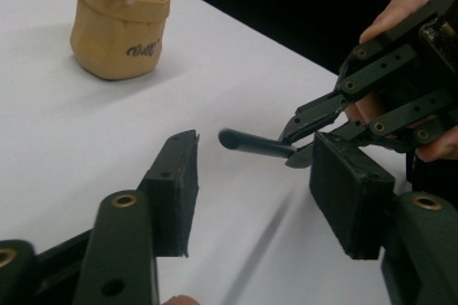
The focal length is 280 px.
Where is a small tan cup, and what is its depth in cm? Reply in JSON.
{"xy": [120, 36], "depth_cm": 24.1}
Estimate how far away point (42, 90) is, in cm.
22.9
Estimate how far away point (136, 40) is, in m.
0.252
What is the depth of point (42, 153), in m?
0.188
